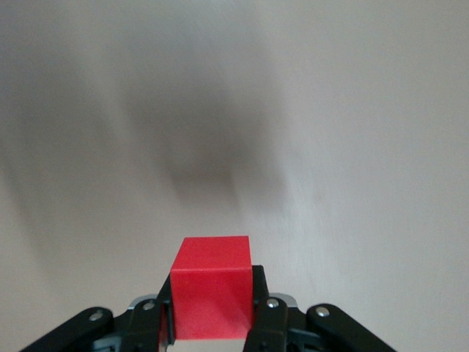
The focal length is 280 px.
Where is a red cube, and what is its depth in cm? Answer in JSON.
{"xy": [210, 275], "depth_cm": 11.9}
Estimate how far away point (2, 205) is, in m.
0.262
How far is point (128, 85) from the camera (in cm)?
24.2
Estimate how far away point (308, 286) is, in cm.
25.2
